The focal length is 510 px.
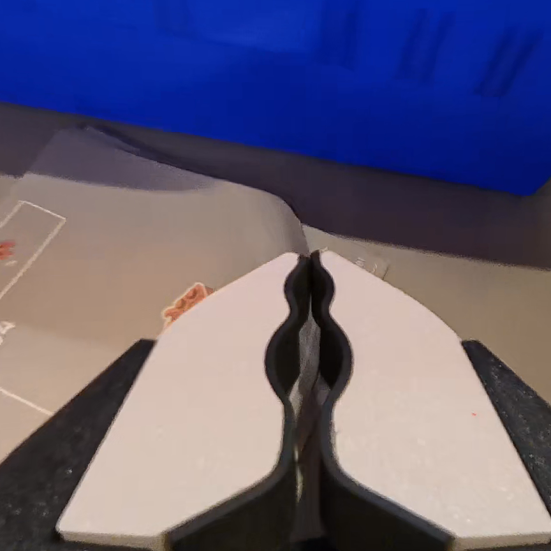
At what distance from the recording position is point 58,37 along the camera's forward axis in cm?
17.0

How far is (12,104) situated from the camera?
8.34 inches

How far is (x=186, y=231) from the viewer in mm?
187

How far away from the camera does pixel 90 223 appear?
188 millimetres

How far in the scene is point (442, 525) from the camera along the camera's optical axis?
2.41 inches

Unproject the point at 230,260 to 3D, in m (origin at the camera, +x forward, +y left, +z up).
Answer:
(0.182, 0.015, 0.005)

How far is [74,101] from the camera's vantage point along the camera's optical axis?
200mm

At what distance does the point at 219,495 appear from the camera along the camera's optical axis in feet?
0.218

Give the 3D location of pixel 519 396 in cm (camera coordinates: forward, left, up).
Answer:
(8.0, -4.0, -2.0)

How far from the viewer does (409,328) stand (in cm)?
9.6

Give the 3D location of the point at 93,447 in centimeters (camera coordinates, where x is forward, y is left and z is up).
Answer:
(7.5, 2.6, -2.5)

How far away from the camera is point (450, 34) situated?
0.446 ft
